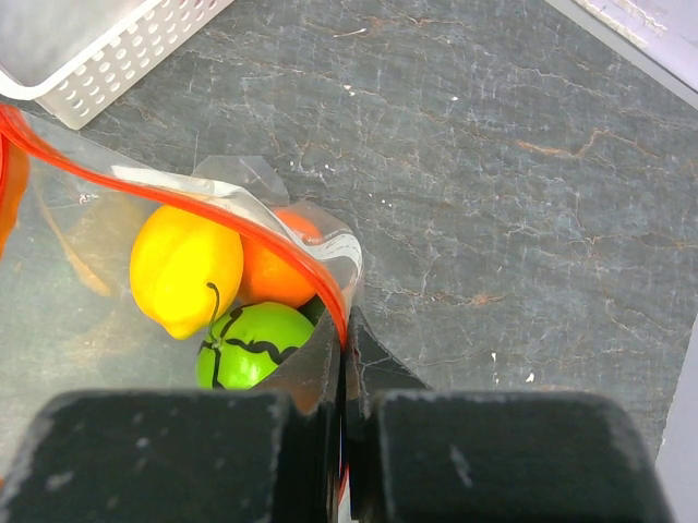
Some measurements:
**I want to know how far the bright green fruit at <251, 343> is from point <144, 242>. [centimetres] Just the number.**
8.4

**At which pixel can you see a yellow lemon, and how far away, in centimetres?**
<185, 267>, 23.8 cm

**Measure the straight-line distance from point <248, 320> to point <459, 102>. [centimetres] Just the number.**
30.7

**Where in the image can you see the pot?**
Pot not visible.

